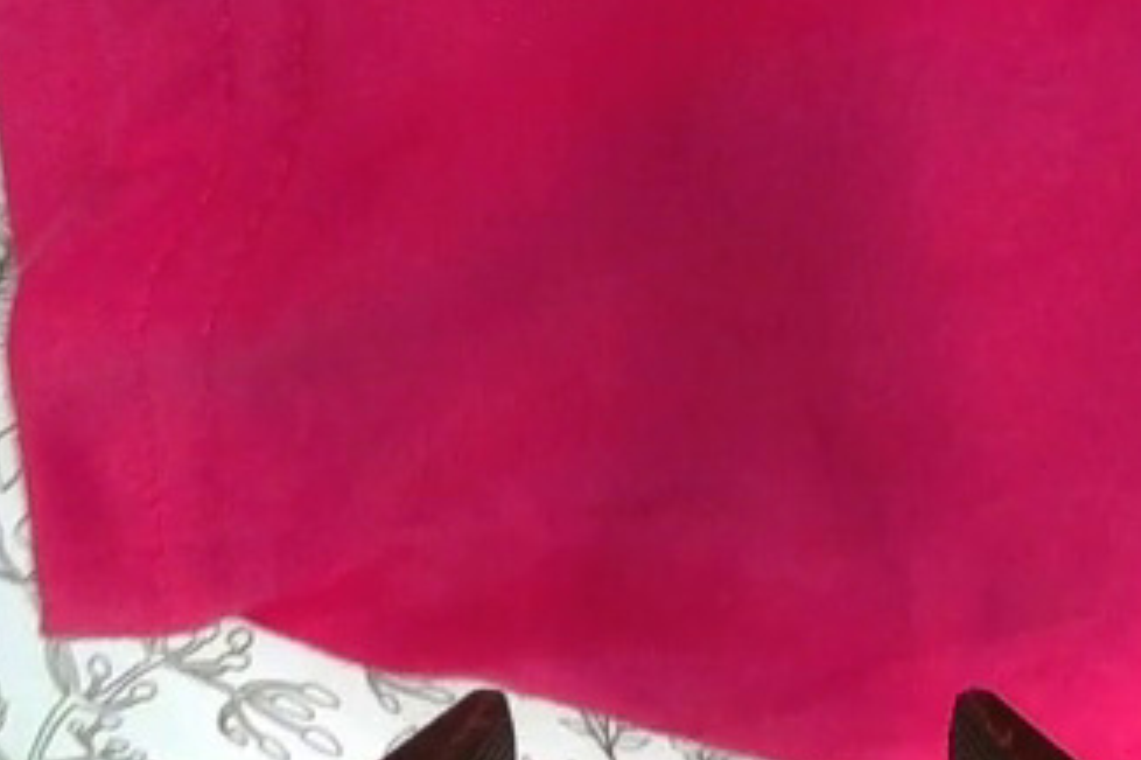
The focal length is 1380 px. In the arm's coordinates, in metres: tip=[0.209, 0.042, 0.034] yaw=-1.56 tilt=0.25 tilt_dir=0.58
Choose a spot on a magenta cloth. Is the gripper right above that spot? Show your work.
Magenta cloth: pixel (743, 218)
Going straight down, the gripper lands at: (750, 606)
Gap right in the image: about 0.000 m
Gap up in the image: about 0.050 m
Image right, in the arm's axes = (cos(yaw), sin(yaw)) = (cos(-1.56), sin(-1.56)) = (0.011, -1.000)
Image up, in the arm's axes = (-sin(yaw), cos(yaw)) = (1.000, 0.011)
Move = gap right * image right + gap up * image up = 0.000 * (0.011, -1.000) + 0.050 * (1.000, 0.011) = (0.050, 0.001) m
New position = tip + move = (0.209, 0.042) + (0.050, 0.001) = (0.259, 0.043) m
Distance to move = sqrt(0.050^2 + 0.001^2) = 0.050 m
Lined up (within 0.02 m)? 0.050 >= 0.02, so no
